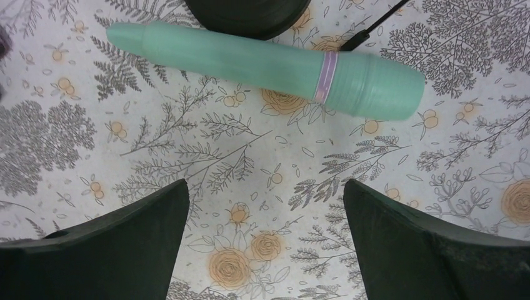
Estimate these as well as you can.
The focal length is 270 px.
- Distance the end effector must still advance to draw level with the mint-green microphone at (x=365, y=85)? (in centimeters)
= 6.6
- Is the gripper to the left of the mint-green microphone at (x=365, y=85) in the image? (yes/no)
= yes
